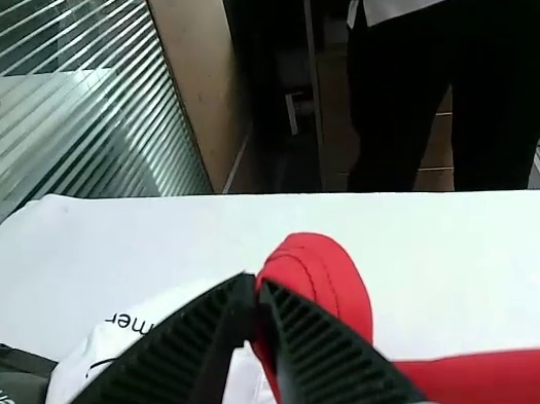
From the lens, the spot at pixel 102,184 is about 1.00 m away.
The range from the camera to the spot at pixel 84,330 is 0.46 m.
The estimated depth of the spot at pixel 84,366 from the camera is 0.39 m.
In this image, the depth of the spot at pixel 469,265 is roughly 0.46 m.
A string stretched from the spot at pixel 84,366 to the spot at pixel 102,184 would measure 0.67 m.
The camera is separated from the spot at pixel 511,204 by 0.52 m.
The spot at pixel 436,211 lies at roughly 0.52 m from the camera.
